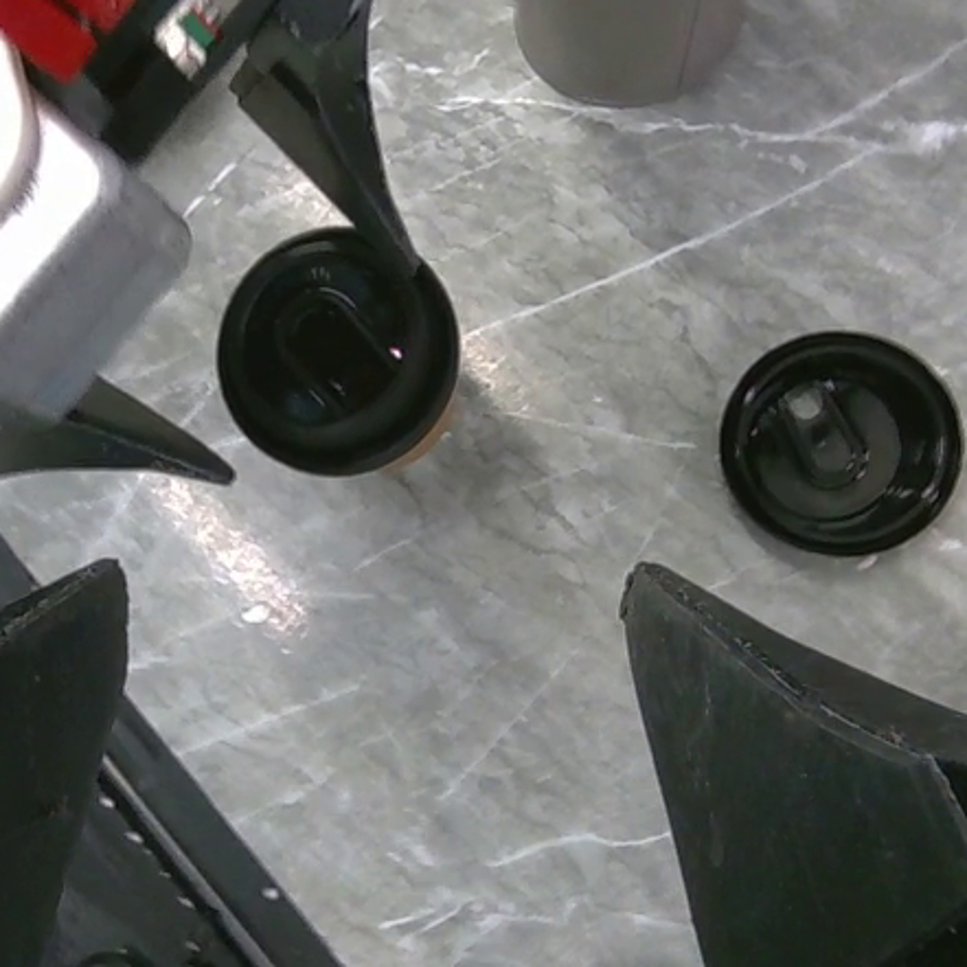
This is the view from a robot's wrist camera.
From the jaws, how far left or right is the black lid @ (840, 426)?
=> 0.183 m to the right
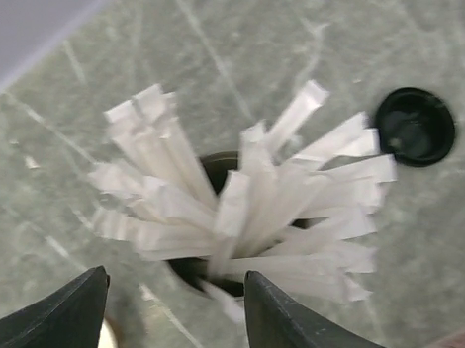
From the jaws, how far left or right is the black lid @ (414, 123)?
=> 0.251 m to the right
